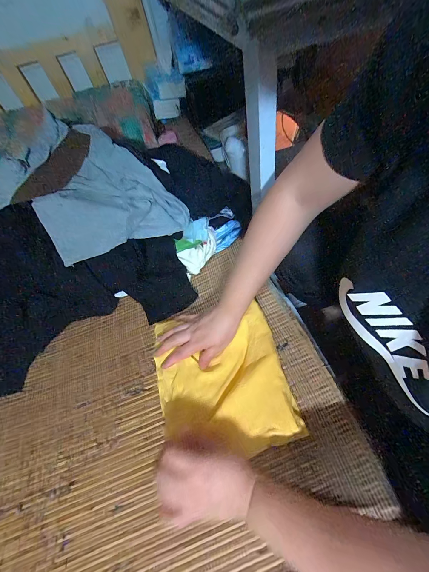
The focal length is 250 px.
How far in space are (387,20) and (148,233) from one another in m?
0.42

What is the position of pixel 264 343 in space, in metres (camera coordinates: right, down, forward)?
(0.082, 0.093, 0.405)

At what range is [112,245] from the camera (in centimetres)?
46.6

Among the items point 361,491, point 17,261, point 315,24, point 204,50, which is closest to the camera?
point 315,24

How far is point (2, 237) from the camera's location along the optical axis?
1.651 feet

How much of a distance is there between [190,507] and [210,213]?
688 millimetres

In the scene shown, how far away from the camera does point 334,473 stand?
0.33m

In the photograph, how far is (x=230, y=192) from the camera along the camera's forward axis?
756 mm

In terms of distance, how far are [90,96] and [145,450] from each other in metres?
1.06

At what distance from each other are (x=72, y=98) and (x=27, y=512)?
3.634 feet

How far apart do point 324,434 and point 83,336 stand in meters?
0.47

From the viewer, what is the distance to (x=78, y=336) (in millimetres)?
530

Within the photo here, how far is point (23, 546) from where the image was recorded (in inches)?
13.69

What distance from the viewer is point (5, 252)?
20.31 inches

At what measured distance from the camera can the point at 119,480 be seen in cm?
38.1

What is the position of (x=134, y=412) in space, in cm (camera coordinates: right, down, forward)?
(-13.4, 21.2, 42.9)

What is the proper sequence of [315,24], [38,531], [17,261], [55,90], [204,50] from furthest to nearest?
1. [55,90]
2. [204,50]
3. [17,261]
4. [38,531]
5. [315,24]

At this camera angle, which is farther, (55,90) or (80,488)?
(55,90)

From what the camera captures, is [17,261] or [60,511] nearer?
[60,511]

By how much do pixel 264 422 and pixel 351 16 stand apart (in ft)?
1.59

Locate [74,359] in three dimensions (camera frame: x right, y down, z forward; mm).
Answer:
(-273, 144, 502)

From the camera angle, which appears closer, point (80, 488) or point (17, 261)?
point (80, 488)

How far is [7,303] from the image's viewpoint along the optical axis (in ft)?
1.77
